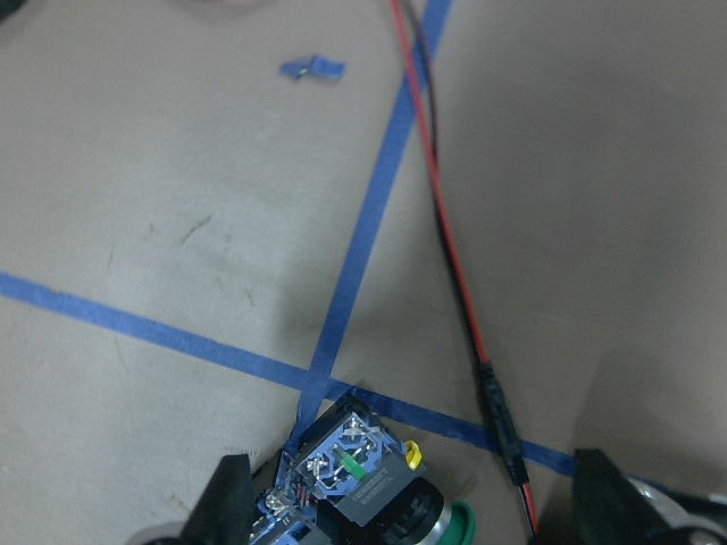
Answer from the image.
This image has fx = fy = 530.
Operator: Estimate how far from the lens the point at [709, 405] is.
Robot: I'd say 24.7 centimeters.
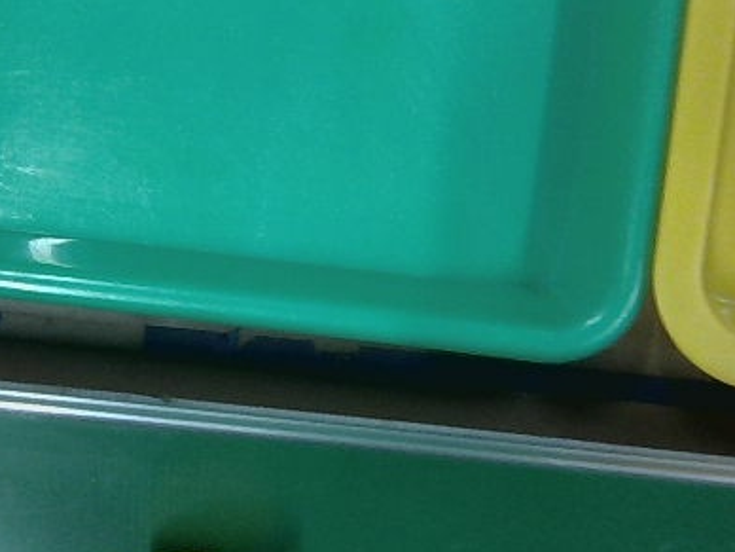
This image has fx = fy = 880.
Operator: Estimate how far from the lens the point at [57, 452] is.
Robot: I'd say 23.4 centimeters.
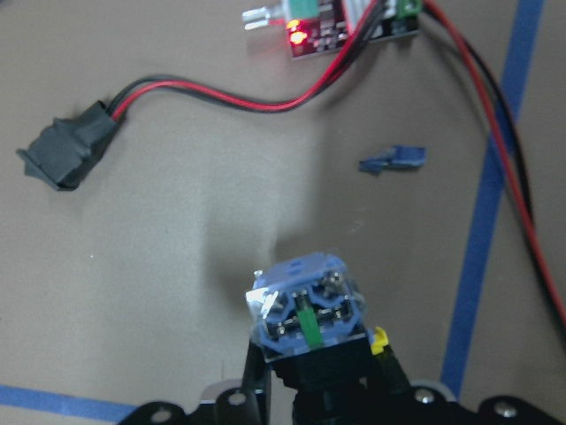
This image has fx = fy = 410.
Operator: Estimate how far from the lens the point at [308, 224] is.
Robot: I'd say 17.2 centimeters.
